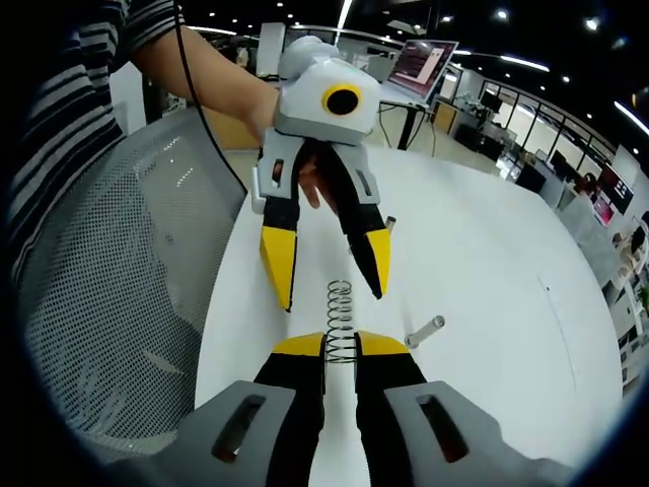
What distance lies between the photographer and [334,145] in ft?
0.537

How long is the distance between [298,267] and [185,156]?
21.1 cm

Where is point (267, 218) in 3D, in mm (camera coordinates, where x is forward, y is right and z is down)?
(124, -39, -13)

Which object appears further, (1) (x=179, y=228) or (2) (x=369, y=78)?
(1) (x=179, y=228)

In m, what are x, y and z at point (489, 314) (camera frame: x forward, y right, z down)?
(0.229, 0.219, 0.102)

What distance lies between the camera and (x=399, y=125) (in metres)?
3.493

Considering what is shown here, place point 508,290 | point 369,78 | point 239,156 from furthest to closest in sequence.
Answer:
point 239,156
point 508,290
point 369,78

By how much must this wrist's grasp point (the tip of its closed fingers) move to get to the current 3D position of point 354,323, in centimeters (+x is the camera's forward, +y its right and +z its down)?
(8.4, 1.8, 2.3)

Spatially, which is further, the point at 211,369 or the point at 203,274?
the point at 203,274

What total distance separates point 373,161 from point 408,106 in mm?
225

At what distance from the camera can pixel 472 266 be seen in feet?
0.952

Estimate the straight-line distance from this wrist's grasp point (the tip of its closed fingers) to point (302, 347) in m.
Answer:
0.041

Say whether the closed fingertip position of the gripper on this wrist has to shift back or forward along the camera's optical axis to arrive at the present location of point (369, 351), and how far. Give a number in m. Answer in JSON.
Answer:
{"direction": "back", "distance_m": 0.041}

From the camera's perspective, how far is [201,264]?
23.3cm

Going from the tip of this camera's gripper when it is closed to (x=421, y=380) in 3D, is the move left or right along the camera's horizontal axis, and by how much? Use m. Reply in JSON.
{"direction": "right", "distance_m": 0.027}

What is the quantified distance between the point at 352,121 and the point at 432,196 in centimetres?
34.1

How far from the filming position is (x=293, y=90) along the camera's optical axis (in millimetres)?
118

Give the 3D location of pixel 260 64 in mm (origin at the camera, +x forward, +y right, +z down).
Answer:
(3596, -1718, -4188)

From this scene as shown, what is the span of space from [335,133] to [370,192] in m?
0.054

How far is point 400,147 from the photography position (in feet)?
2.642

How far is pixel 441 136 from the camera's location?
12.688 feet

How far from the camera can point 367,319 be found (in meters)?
0.214

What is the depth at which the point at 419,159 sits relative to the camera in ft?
1.851

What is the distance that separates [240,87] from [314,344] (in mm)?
250

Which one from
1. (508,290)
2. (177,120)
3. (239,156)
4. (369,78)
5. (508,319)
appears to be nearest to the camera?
(369,78)

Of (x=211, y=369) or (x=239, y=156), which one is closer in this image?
(x=211, y=369)

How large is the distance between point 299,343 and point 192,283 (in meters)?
0.192
